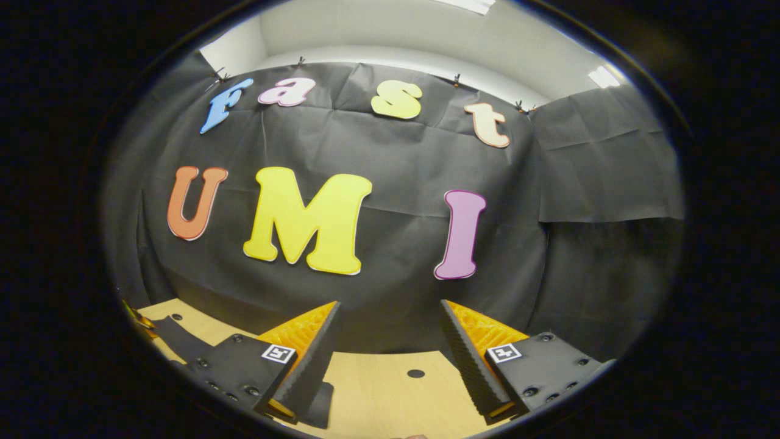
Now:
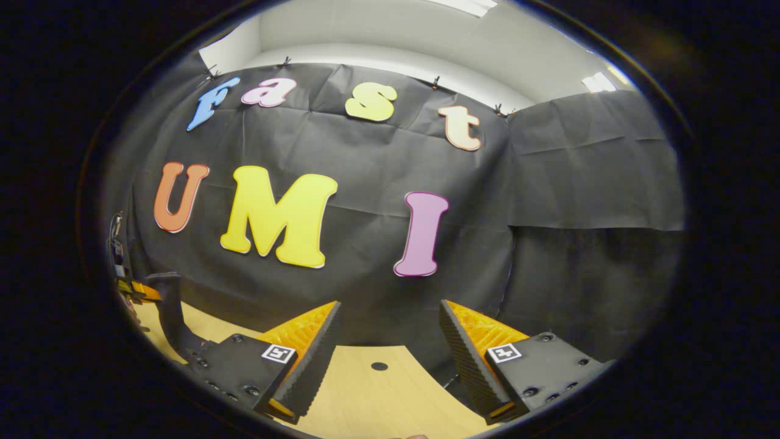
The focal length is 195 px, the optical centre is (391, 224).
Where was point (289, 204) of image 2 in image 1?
[320, 207]
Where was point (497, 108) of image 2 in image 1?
[518, 105]
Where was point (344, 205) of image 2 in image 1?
[379, 206]
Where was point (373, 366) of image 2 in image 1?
[409, 373]
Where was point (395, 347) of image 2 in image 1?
[431, 353]
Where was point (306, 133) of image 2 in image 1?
[332, 132]
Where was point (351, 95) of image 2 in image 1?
[375, 93]
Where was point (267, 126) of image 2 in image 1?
[290, 126]
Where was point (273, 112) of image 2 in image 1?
[295, 111]
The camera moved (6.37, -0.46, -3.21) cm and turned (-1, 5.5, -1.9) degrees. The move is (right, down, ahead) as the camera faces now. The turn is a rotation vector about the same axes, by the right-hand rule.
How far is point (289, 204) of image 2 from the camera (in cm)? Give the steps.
Match in image 1: (320, 207)
Lens distortion: too large to triangulate
Depth by eye ~ 56.3 cm
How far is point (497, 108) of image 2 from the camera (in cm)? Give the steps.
Match in image 1: (518, 105)
Lens distortion: too large to triangulate
Depth by eye ~ 83.8 cm
